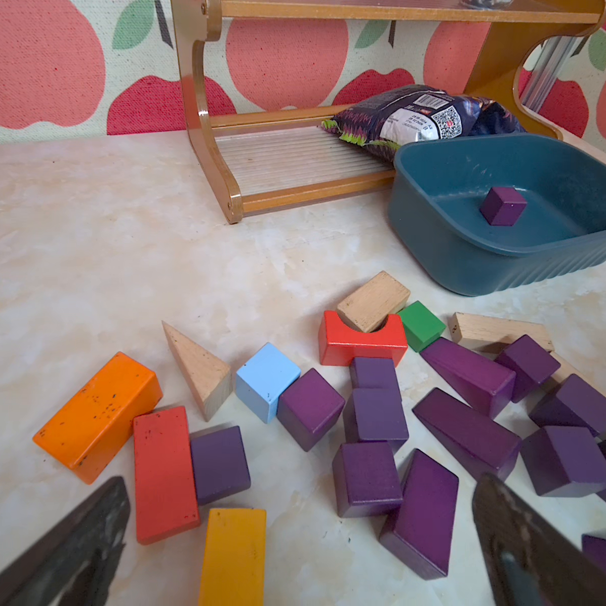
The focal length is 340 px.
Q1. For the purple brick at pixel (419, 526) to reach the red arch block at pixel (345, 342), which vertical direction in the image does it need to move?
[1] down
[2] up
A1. [2] up

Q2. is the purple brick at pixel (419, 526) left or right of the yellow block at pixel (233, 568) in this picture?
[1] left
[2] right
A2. [2] right

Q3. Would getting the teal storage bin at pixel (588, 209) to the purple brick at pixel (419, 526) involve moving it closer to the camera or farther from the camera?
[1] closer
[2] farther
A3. [1] closer

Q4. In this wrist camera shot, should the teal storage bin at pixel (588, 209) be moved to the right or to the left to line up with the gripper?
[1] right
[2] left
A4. [2] left

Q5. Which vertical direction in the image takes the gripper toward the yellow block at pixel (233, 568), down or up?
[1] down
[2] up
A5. [1] down

